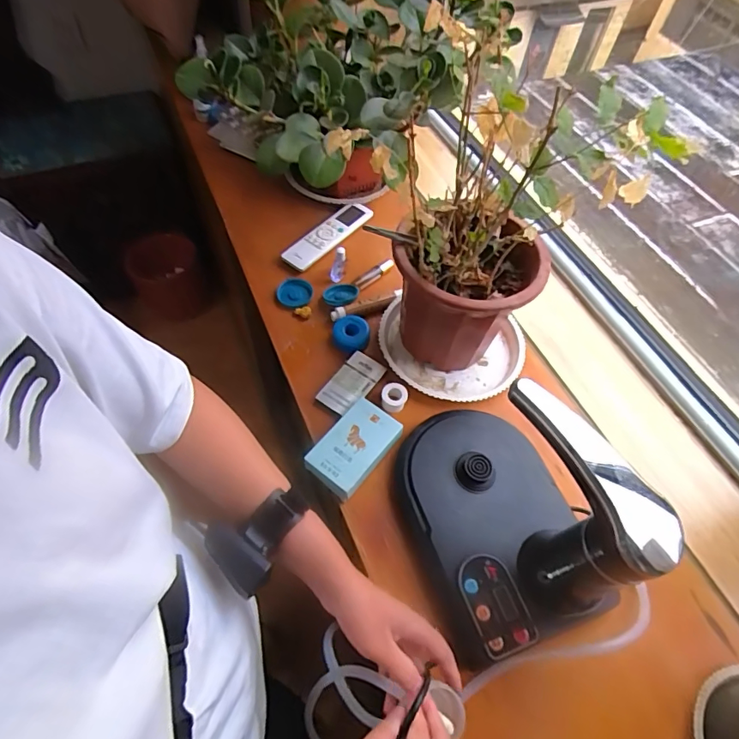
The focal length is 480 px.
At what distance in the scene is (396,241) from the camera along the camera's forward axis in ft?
1.896

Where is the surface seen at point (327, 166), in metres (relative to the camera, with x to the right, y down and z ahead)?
(-0.055, -0.261, 0.617)

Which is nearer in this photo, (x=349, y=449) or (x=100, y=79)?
(x=349, y=449)

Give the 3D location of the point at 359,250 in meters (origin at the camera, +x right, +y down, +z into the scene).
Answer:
(-0.017, -0.204, 0.823)

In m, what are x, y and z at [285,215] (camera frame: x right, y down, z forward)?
(-0.146, -0.269, 0.836)

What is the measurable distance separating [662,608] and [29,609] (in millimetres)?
608

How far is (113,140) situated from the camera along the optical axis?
4.476 ft

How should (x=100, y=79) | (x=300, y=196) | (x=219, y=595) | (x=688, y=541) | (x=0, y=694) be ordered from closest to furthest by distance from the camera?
(x=0, y=694)
(x=219, y=595)
(x=688, y=541)
(x=300, y=196)
(x=100, y=79)

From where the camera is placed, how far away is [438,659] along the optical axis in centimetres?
42.3

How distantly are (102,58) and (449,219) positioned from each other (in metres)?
1.344

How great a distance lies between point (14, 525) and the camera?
0.227 metres

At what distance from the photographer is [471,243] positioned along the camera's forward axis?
21.50 inches

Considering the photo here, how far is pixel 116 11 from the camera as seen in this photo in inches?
42.95

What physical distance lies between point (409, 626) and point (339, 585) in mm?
69

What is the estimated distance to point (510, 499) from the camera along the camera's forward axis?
0.566m

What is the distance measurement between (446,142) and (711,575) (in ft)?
2.850

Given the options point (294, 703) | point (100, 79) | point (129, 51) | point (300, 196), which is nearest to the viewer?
point (294, 703)

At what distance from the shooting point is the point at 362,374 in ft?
2.215

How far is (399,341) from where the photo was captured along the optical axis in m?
0.724

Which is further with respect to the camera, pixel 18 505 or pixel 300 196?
pixel 300 196

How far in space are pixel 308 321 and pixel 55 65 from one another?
4.319ft

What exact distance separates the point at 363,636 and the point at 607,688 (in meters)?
0.292

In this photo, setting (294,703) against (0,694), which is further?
(294,703)
